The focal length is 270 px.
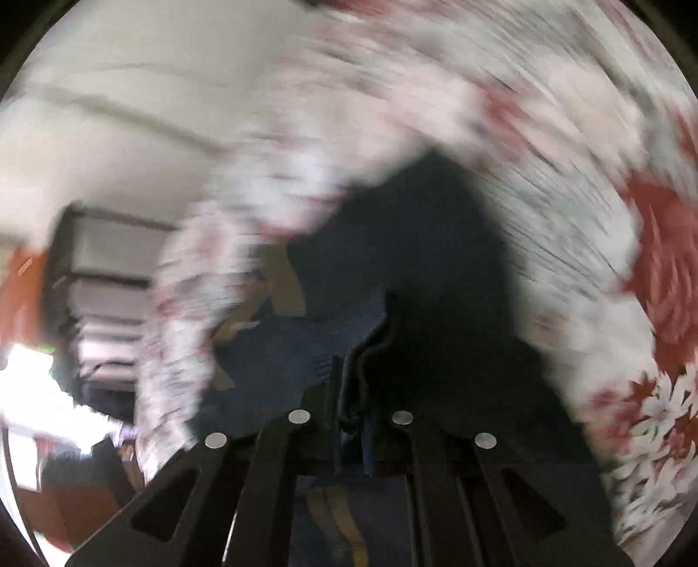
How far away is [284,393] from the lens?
188 mm

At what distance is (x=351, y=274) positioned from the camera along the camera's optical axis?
15.8 cm

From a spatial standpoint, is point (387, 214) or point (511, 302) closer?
point (511, 302)

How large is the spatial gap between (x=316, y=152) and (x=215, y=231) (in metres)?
0.164

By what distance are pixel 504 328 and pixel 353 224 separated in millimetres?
105

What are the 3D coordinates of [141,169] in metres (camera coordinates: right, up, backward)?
(-0.579, 0.349, -0.509)

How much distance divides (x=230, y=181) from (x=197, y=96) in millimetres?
435

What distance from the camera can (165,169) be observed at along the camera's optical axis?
21.99 inches

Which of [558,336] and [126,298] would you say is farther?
[126,298]

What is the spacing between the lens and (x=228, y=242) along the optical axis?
9.56 inches

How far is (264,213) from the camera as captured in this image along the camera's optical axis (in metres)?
0.213

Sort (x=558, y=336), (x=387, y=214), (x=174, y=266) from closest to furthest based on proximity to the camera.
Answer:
(x=558, y=336) < (x=387, y=214) < (x=174, y=266)

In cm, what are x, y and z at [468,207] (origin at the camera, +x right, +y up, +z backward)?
(5.7, 4.3, -11.7)

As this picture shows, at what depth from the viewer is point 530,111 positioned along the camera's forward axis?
89 mm

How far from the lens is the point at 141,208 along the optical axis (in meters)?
0.595

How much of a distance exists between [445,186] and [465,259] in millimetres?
41

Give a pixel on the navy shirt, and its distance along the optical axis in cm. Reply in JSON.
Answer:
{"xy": [419, 271], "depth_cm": 13.2}

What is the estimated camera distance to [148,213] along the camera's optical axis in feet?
2.043
